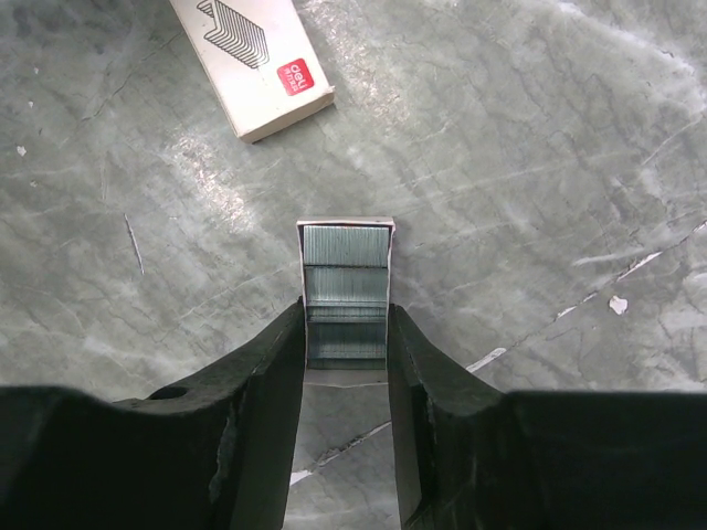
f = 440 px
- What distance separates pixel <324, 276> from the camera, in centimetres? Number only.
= 13.6
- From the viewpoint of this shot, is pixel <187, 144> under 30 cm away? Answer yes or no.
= yes
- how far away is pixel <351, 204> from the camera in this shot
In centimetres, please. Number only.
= 14.5
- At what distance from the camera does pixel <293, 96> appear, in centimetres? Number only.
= 12.4
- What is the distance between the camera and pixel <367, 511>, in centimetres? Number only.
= 16.7
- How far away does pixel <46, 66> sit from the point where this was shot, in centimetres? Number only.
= 13.7
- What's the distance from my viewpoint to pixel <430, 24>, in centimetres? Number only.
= 13.5
